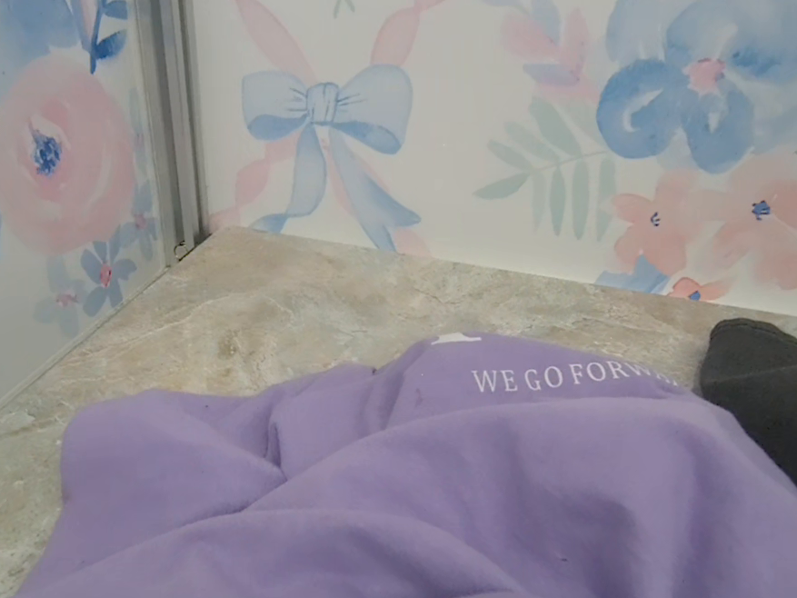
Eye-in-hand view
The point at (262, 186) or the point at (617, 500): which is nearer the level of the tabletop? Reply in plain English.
The point at (262, 186) is lower.
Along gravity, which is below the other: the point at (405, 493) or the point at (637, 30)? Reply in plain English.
The point at (405, 493) is lower.
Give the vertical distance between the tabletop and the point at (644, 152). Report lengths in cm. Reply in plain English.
It's 8.3 cm up.
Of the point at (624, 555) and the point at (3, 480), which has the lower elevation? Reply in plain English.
The point at (3, 480) is lower.
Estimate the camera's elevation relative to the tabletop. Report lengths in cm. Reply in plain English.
It's 19.9 cm up.
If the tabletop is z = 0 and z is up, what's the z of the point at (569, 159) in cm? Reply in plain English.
It's 7.3 cm up.
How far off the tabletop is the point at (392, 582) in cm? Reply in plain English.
It's 6.1 cm up.
